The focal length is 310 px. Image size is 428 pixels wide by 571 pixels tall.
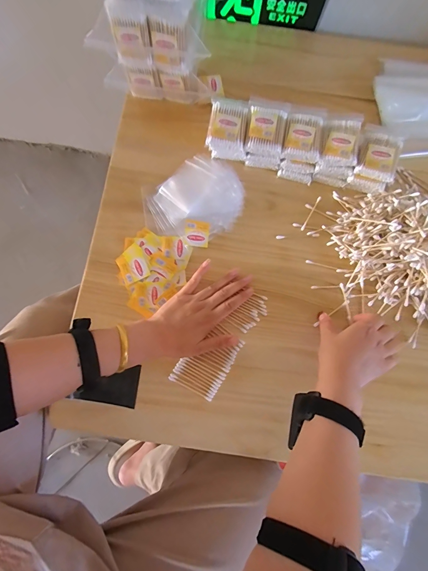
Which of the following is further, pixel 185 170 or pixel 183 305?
pixel 185 170

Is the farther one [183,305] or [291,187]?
[291,187]

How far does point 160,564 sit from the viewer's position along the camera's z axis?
38.9 cm

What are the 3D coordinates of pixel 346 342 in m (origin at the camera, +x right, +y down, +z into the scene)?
(0.171, 0.074, 0.395)

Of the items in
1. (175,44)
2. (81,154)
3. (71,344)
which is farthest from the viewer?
(81,154)

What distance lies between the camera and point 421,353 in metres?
0.471

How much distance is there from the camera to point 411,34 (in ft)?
2.015

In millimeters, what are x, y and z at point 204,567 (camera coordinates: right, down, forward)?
(-12, 349, 378)

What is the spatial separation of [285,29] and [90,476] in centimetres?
115.4

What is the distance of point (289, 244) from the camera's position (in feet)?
1.674

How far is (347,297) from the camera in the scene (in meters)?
0.489

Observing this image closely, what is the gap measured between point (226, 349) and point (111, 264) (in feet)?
0.764

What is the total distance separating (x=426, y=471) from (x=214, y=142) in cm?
57.7

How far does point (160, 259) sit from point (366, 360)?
332 millimetres

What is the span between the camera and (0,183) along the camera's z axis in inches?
43.43

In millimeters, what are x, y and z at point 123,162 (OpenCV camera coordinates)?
(-161, -219, 544)

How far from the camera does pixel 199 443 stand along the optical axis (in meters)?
0.449

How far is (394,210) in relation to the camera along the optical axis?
478mm

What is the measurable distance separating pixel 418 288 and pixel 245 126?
361 millimetres

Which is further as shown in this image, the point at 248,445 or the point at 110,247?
the point at 110,247

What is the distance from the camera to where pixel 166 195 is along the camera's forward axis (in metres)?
0.517

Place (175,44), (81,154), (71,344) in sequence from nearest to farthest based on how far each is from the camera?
1. (71,344)
2. (175,44)
3. (81,154)

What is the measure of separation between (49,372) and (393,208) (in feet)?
1.726
